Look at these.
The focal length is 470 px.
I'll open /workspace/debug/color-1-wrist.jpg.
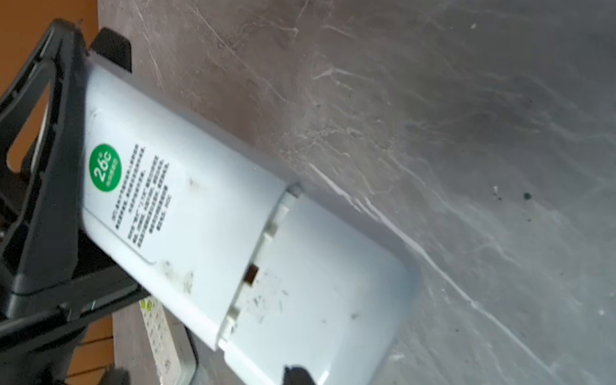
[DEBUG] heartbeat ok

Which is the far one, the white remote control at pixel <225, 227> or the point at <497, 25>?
My answer is the point at <497, 25>.
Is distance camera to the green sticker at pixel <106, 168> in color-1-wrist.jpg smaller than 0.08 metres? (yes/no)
No
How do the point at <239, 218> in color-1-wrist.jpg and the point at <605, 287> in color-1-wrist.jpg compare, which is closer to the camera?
The nearer one is the point at <239, 218> in color-1-wrist.jpg.
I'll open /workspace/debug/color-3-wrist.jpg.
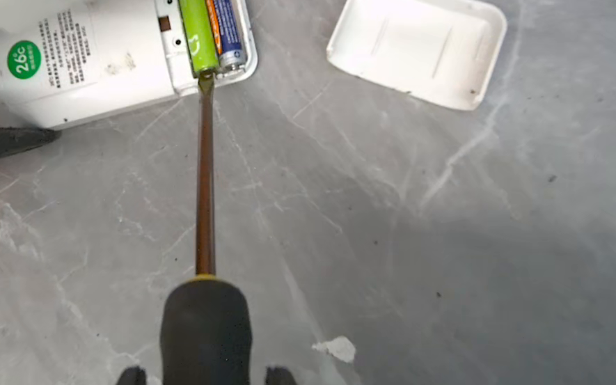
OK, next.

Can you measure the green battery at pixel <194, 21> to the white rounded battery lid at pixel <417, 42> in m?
approx 0.085 metres
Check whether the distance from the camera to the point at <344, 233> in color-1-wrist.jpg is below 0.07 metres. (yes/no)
No
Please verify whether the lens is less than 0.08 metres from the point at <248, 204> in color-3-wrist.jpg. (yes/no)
No
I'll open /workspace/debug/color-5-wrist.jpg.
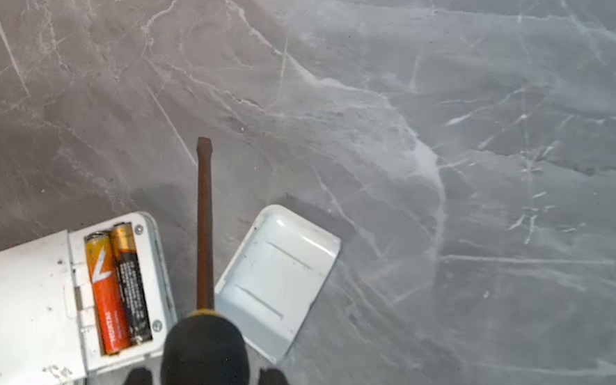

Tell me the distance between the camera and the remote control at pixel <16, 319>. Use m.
0.176 metres, roughly.
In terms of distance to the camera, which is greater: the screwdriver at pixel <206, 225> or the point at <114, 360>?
The point at <114, 360>, I'd say.
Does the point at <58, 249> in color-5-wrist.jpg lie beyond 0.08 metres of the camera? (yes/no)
Yes
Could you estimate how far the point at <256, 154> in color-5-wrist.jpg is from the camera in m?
It's about 0.243 metres away.
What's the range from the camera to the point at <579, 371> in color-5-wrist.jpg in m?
It's about 0.209 metres away.
